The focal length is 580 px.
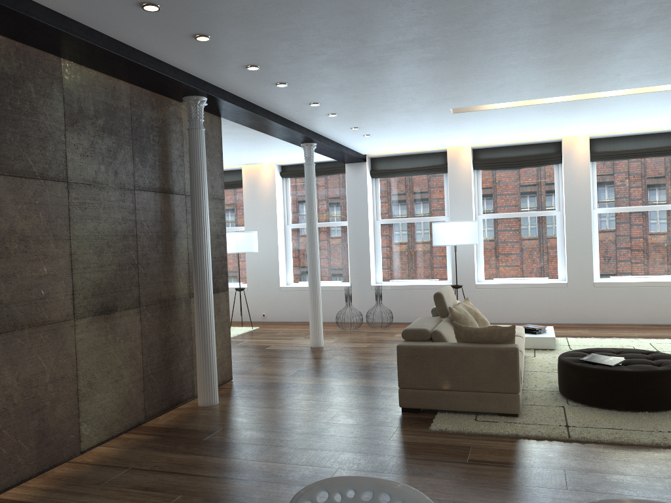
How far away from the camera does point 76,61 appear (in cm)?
427

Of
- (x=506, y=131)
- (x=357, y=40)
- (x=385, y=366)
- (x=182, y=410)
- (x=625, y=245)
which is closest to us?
(x=357, y=40)

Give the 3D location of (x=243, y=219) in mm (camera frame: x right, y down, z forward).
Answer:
(-1843, -636, 11635)

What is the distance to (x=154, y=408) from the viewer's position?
512 centimetres

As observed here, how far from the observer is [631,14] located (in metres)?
4.05

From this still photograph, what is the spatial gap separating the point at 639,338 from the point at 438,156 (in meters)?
4.40

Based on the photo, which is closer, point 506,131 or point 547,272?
point 506,131

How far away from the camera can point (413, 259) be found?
10522mm

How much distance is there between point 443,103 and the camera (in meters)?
6.52

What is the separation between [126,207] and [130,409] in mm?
1673

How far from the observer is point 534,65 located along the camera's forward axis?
5211mm

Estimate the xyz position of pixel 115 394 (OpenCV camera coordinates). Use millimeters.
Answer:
(-1760, 1143, 4637)

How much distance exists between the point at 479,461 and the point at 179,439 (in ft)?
7.46

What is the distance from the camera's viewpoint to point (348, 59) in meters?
4.81

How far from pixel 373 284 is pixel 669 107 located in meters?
5.38

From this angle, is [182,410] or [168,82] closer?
[168,82]

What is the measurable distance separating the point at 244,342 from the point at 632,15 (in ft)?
21.9

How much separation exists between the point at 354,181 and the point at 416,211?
4.12 ft

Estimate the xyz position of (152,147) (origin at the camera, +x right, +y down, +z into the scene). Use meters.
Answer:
(-1.64, -0.94, 5.20)

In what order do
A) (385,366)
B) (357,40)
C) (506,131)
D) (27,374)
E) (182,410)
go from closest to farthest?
(27,374)
(357,40)
(182,410)
(385,366)
(506,131)

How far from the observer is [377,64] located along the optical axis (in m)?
4.98

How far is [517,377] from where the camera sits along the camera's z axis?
4661mm
